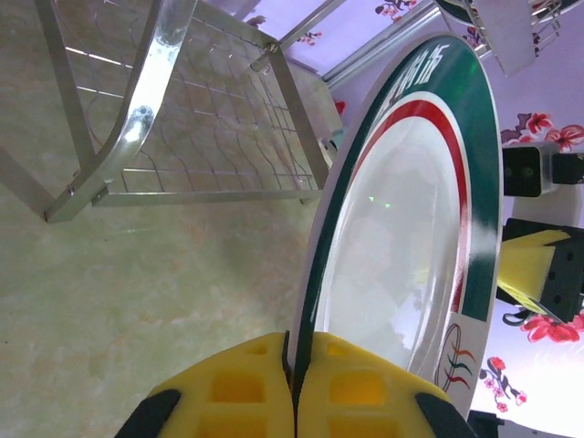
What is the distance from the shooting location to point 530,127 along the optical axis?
70.6 centimetres

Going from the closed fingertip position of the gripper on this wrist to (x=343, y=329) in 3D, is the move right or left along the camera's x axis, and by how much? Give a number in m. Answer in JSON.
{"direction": "right", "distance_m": 0.020}

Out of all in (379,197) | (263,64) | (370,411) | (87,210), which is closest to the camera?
(370,411)

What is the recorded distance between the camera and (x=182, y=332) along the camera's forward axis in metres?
0.357

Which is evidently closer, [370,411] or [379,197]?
[370,411]

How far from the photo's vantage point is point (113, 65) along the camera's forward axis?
414 mm

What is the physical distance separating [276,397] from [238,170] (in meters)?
0.471

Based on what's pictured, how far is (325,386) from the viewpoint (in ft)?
0.214

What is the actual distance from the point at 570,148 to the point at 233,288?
680 millimetres

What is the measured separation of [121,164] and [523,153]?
302 mm

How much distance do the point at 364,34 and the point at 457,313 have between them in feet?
2.563

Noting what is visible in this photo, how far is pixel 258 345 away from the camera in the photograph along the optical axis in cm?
8.2

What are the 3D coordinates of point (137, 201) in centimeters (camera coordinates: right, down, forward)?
(-13.5, -1.5, 31.1)

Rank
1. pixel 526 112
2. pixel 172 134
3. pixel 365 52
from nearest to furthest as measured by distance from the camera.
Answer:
pixel 172 134 < pixel 526 112 < pixel 365 52

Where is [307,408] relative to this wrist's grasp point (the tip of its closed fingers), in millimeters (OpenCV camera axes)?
(1, 1, -38)

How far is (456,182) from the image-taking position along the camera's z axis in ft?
0.640

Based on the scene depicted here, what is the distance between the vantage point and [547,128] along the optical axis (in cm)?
69.1

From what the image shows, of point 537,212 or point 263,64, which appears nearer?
point 537,212

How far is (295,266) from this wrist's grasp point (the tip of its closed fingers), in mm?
438

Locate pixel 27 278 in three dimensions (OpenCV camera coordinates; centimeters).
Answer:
(-20.6, 4.7, 27.6)

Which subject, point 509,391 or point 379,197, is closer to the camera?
point 379,197

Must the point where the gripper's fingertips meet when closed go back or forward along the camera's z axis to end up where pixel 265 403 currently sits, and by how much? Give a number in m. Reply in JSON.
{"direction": "back", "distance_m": 0.036}

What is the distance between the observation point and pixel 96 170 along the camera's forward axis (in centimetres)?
24.5

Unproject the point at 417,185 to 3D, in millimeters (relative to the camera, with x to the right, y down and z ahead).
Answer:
(61, -16, 175)

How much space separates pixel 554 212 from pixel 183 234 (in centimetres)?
35.0

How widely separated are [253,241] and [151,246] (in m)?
0.149

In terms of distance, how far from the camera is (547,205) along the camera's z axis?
0.279 m
